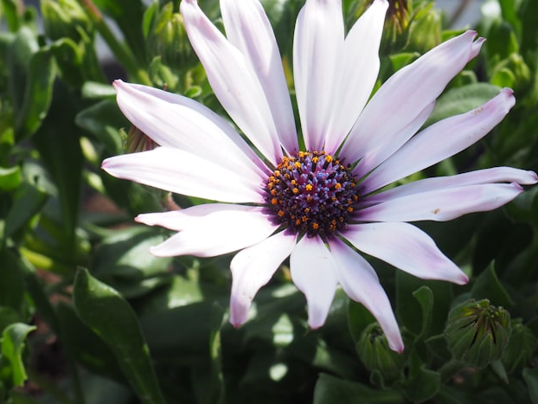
**Find the distance between the green stem at pixel x=98, y=18 and the camera. No need to be exact. Reply in plain English.**
It's roughly 238 mm from the lens.

**What's the straight distance from the green stem at pixel x=98, y=18 over to the white petal at pixel x=318, y=57? No need to be exact. Reply in plain English.**
Straight line: 53 mm.

**How far does the white petal at pixel x=318, y=57 lie from the point of view of this shot? No need to be exact. Reply in plain English.**
200 mm from the camera.

**The spot at pixel x=336, y=72 is how far from the camera? No need to be exact. Reply in plain English.**
The depth is 201 mm.

**At what distance from the camera does the flower disc florets at pixel x=311, y=194 appear? No need to be exact. Reply in plain English.**
It's about 206 mm away.

**Say the depth of the spot at pixel x=329, y=151. No need to be exact. Reply in plain English.**
The spot at pixel x=329, y=151 sits about 214 mm away.

**please estimate depth for the spot at pixel x=265, y=83
No need to be exact. Reply in plain English.**
About 201 mm from the camera.

**How far away does the spot at pixel x=275, y=173 sit from the point where this was shot? No need to be exact. Reply in plain English.**
Somewhere near 212 mm.

